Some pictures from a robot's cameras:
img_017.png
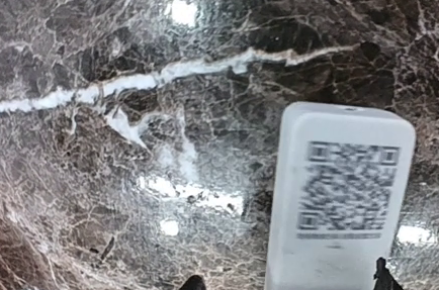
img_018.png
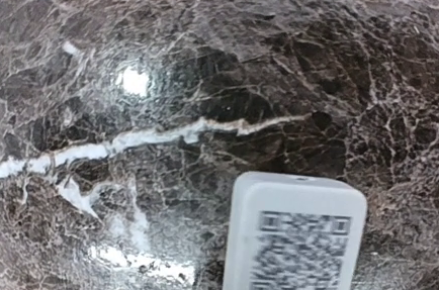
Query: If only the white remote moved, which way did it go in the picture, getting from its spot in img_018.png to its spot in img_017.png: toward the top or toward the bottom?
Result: Toward the top
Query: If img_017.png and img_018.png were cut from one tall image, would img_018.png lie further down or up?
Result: Up
